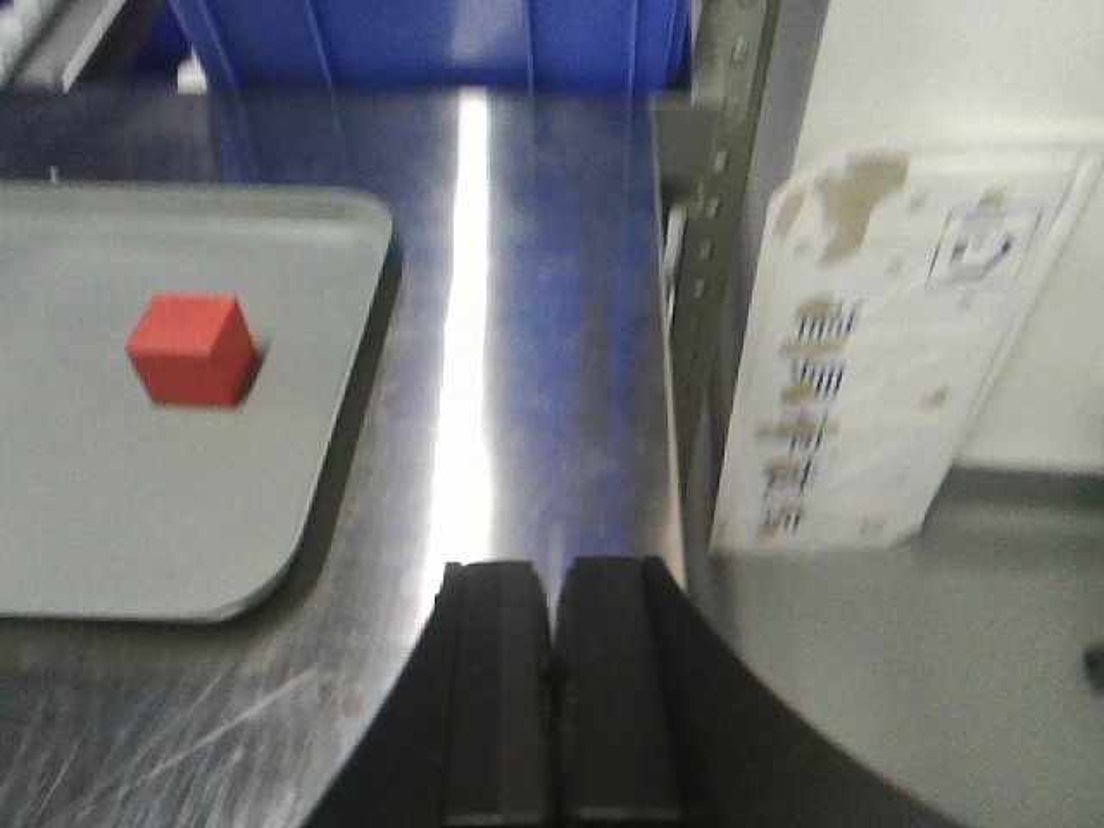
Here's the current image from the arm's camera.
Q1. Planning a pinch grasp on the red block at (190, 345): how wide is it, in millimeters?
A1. 51

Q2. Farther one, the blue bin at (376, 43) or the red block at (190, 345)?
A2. blue bin

